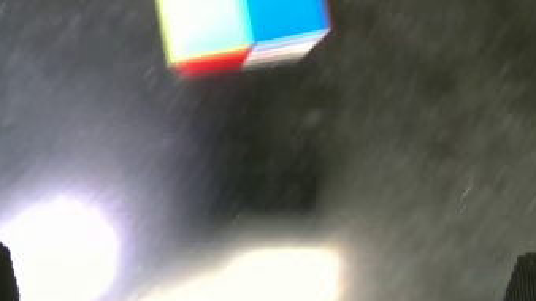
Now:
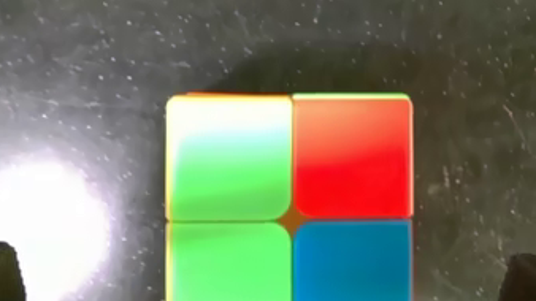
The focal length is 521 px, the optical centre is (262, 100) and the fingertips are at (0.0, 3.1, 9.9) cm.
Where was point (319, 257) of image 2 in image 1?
out of view
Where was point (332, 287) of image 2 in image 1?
[271, 7]
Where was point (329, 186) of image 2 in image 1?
out of view
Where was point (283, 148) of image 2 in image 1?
out of view
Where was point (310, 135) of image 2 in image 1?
out of view
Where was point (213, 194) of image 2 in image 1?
out of view
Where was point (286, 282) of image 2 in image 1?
[241, 9]
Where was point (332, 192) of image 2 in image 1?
out of view
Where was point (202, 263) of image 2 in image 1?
[184, 3]
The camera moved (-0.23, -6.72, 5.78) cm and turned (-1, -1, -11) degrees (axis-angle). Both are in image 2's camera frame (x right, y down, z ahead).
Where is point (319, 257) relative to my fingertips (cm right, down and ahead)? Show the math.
Match in image 1: out of view, so can't triangulate
Estimated depth ≈ 10.3 cm
Right of the camera = (x − centre x) × depth / focal length = (319 − 262) × 10.3 / 521 = 1.1 cm
Down from the camera = (y − centre y) × depth / focal length = (257 − 100) × 10.3 / 521 = 3.1 cm
Offset = (right, down, depth) − fingertips = (1.1, 3.1, 10.3) − (0.0, 3.1, 9.9) = (1.1, 0.0, 0.4) cm
Between the fingers? yes
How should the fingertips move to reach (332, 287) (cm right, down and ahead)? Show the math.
Match in image 1: (271, 7)
Lens distortion: small
Corrected for the turn = (271, 7) rotated by (1, 1, 11) degrees = (299, 2)
Shift in y = 2 − 287 = -285 px
Pixels from centre = 2 − 100 = -98 px
Depth = (focal length × move down − pixels from centre × move ahead) / shift = (521 × (-6.72) − (-98) × 5.78) / (-285) = (-3501.12 − (-566.44)) / (-285) = -2934.68 / (-285) = 10.3 cm
Right of the camera = (x − centre x) × depth / focal length = (332 − 262) × 10.3 / 521 = 1.4 cm
Down from the camera = (y − centre y) × depth / focal length = (287 − 100) × 10.3 / 521 = 3.7 cm
Offset = (right, down, depth) − fingertips = (1.4, 3.7, 10.3) − (0.0, 3.1, 9.9) = (1.4, 0.6, 0.4) cm
Between the fingers? yes
